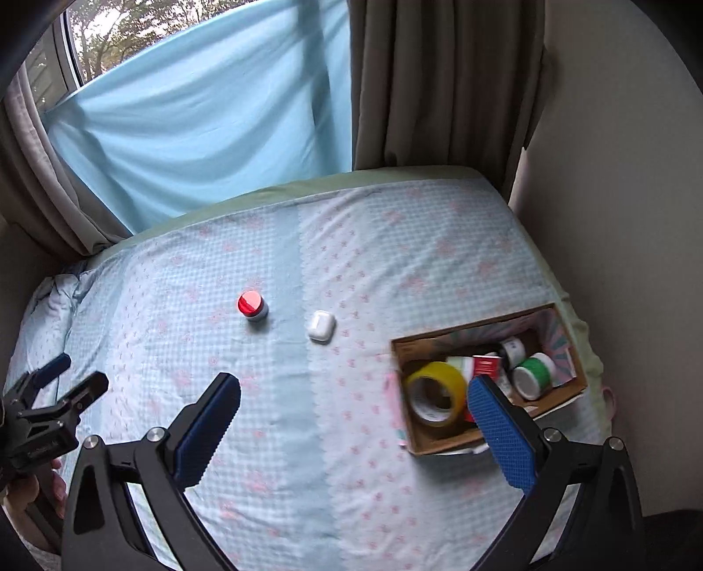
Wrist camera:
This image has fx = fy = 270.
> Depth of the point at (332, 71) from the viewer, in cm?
63.7 centimetres
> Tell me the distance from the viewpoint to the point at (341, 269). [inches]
22.7 inches
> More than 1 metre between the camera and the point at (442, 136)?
No
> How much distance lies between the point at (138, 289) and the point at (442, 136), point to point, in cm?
103.6 centimetres
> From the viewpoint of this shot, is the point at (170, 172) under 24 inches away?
No
